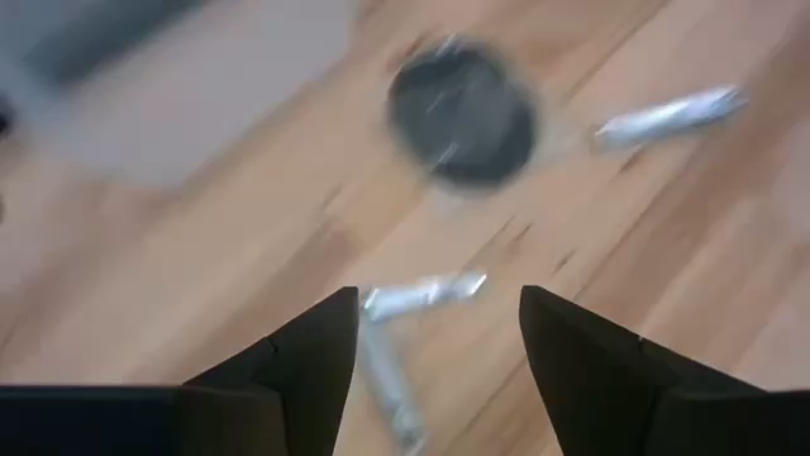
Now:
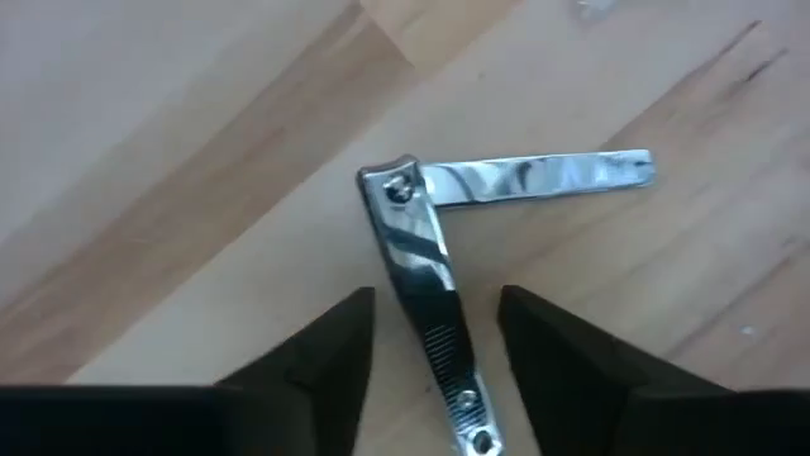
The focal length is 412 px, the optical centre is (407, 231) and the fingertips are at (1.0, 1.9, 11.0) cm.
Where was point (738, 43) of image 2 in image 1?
[514, 218]
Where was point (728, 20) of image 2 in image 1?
[508, 210]
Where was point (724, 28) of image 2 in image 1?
[505, 213]
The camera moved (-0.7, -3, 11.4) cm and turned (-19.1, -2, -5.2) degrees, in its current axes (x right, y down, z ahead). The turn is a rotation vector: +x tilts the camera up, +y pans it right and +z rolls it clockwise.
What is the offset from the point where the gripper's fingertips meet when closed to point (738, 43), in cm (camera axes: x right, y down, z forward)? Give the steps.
Match in image 1: (514, 218)
Lens distortion: small
Corrected for the turn = (514, 218) rotated by (19.1, 2, 5.2) degrees = (545, 85)
Shift in x = 545 − 738 = -193 px
Pixels from centre = 545 − 407 = 138 px
Depth = (focal length × move right − pixels from centre × move ahead) / shift = (412 × (-0.7) − 138 × 11.4) / (-193) = (-288.4 − 1573.2) / (-193) = -1861.6 / (-193) = 9.6 cm
Right of the camera ≈ 7.9 cm
Down from the camera ≈ -4.5 cm
Offset = (right, down, depth) − fingertips = (7.9, -4.5, 9.6) − (1.0, 1.9, 11.0) = (6.9, -6.4, -1.4) cm
Between the fingers? no
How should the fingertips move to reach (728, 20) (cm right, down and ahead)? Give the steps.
Match in image 1: (508, 210)
Lens distortion: small
Corrected for the turn = (508, 210) rotated by (19.1, 2, 5.2) degrees = (540, 75)
Shift in x = 540 − 728 = -188 px
Pixels from centre = 540 − 407 = 133 px
Depth = (focal length × move right − pixels from centre × move ahead) / shift = (412 × (-0.7) − 133 × 11.4) / (-188) = (-288.4 − 1516.2) / (-188) = -1804.6 / (-188) = 9.6 cm
Right of the camera = (x − centre x) × depth / focal length = (728 − 407) × 9.6 / 412 = 7.5 cm
Down from the camera = (y − centre y) × depth / focal length = (20 − 231) × 9.6 / 412 = -4.9 cm
Offset = (right, down, depth) − fingertips = (7.5, -4.9, 9.6) − (1.0, 1.9, 11.0) = (6.5, -6.8, -1.4) cm
Between the fingers? no
